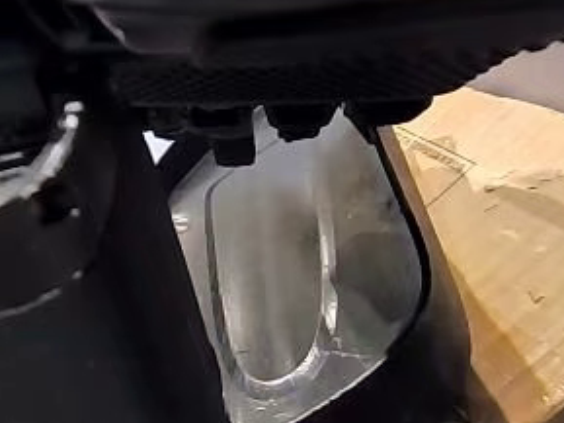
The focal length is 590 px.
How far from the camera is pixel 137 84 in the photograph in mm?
61

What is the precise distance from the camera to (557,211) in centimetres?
17.6

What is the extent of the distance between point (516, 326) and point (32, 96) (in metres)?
0.140

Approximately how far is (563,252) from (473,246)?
28mm

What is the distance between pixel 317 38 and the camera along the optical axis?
0.055 metres

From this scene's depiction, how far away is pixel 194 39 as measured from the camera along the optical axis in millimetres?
55

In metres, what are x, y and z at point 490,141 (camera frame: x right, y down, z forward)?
(0.074, -0.024, 0.217)

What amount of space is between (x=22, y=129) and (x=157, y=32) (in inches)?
0.64

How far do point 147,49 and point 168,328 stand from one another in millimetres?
30

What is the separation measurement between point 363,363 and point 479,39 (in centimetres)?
7.9

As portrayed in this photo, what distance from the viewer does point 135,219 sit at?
0.062 m

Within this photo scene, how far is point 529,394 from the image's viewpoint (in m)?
0.145

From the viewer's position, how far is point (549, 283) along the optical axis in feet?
0.526

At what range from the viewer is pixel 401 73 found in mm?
63

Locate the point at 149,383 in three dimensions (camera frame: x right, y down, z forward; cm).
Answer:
(-1.5, 1.9, 6.3)

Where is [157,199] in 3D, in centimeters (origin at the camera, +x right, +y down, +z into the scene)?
(-1.4, -0.1, 6.7)

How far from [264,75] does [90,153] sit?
0.019m

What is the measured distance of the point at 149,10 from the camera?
0.052 meters
